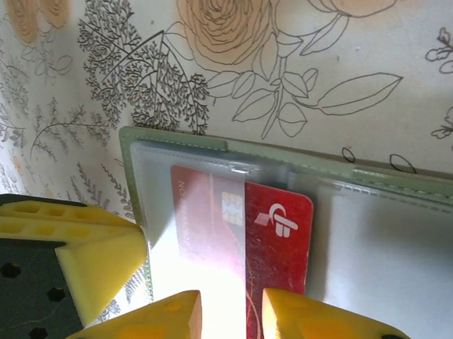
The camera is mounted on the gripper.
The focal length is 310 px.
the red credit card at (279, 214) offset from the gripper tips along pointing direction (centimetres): 1.2
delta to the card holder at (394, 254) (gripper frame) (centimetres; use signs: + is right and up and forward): (+4.3, +2.2, -0.4)
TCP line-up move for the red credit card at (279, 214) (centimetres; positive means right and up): (+1.4, +2.4)
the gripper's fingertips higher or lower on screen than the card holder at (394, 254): lower
